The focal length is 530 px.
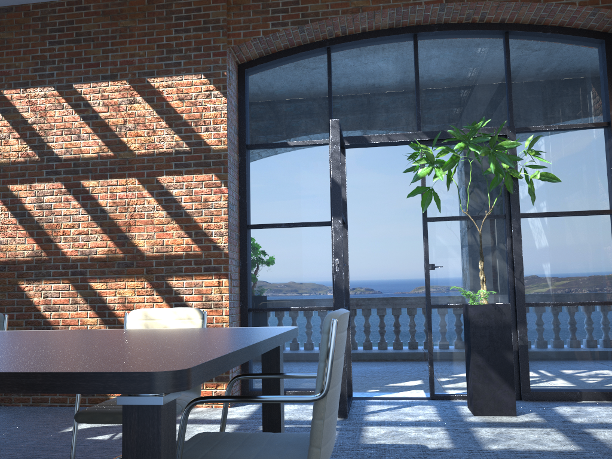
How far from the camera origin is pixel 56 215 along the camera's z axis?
5.13 m

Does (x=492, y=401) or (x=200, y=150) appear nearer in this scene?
(x=492, y=401)

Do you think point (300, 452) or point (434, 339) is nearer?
point (300, 452)

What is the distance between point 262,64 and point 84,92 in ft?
5.83

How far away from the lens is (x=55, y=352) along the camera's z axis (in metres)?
1.72

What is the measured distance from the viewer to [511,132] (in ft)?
16.3

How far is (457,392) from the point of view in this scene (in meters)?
4.94

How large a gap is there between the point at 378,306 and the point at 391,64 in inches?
164

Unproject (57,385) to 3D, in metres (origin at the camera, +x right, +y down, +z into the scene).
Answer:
(-0.58, 0.31, 1.24)

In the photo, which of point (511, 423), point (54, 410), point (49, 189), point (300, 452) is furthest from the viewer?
point (49, 189)

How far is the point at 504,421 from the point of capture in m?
4.01

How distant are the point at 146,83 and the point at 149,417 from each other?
4.47 metres

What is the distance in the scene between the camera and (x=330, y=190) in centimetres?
518

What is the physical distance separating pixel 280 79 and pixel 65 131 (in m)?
2.19

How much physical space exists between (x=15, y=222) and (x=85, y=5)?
2.26 meters

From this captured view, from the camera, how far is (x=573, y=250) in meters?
4.90

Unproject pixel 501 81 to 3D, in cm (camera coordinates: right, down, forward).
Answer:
(189, -163, 512)

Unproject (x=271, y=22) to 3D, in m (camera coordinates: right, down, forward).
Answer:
(-0.33, -2.16, 5.02)

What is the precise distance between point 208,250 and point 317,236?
1.08 meters

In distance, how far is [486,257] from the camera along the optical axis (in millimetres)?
4997

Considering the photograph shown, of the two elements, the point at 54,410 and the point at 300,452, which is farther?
the point at 54,410

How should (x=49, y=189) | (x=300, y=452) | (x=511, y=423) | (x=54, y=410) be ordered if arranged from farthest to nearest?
(x=49, y=189) > (x=54, y=410) > (x=511, y=423) > (x=300, y=452)

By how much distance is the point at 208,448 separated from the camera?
2030 mm
